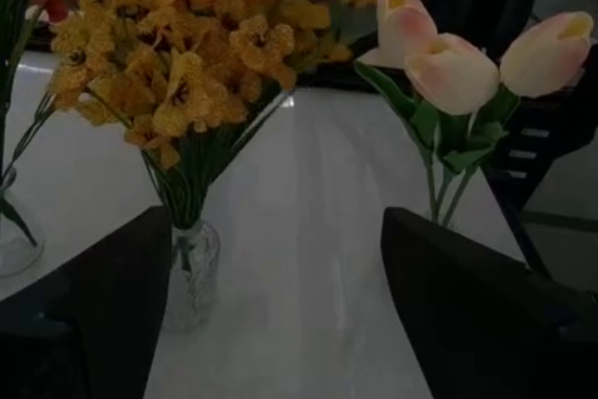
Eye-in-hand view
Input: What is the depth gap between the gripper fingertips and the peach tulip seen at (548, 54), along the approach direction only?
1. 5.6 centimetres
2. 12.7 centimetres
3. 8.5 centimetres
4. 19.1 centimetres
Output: 2.
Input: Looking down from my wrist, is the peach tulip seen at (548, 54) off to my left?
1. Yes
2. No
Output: 2.
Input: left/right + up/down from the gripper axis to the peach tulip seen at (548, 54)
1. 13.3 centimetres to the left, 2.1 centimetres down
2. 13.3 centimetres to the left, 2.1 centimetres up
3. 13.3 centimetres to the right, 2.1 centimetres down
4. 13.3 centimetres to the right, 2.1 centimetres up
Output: 4.
